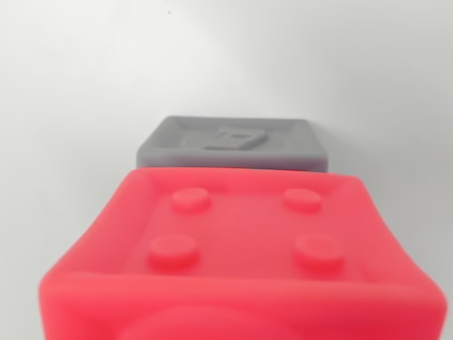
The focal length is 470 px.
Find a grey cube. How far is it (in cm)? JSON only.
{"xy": [182, 142], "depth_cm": 14.6}
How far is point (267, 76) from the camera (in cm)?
17.7
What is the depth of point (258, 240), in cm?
7.9
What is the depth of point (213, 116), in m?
0.181
